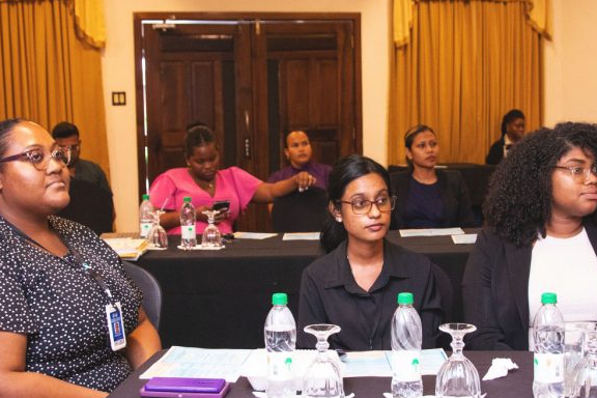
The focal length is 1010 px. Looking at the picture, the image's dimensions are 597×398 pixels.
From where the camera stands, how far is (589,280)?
3.10 m

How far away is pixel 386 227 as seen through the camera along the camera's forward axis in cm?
323

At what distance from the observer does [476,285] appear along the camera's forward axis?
3186 mm

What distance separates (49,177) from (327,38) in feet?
23.1

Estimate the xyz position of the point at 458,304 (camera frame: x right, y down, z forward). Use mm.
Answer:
(756, 497, 4752)

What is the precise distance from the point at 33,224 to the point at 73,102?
21.1ft

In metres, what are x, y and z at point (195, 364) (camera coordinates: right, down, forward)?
(-0.27, 0.43, 2.65)

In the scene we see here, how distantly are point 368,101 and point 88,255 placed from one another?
7.02m

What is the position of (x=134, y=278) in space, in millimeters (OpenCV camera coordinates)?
(-541, 262, 3363)

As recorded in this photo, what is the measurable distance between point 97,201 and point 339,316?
3154 millimetres

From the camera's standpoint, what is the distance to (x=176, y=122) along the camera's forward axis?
9485 mm

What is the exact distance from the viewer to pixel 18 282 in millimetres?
2688

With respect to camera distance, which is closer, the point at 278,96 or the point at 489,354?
the point at 489,354

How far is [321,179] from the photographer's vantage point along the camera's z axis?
21.1 feet

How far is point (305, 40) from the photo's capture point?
962 cm

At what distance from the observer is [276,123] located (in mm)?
9696

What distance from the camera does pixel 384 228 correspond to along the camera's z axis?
3.19 metres

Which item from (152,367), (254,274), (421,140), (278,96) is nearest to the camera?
(152,367)

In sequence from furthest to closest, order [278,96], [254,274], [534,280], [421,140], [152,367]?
[278,96] > [421,140] > [254,274] > [534,280] > [152,367]

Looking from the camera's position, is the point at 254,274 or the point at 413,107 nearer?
the point at 254,274

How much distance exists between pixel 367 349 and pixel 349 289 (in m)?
0.19

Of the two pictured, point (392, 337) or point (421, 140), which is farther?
point (421, 140)

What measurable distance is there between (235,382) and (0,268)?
2.32 feet
